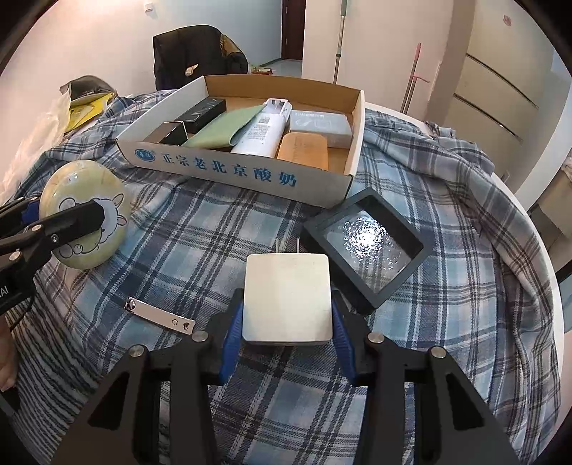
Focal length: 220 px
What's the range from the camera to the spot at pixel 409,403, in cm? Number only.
9.1
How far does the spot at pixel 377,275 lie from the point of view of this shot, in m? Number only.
0.138
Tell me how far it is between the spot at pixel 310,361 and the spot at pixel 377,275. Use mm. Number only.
72
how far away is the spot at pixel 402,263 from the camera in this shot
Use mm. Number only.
142
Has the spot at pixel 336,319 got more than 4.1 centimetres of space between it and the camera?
Yes.
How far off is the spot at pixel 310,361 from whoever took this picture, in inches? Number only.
4.3
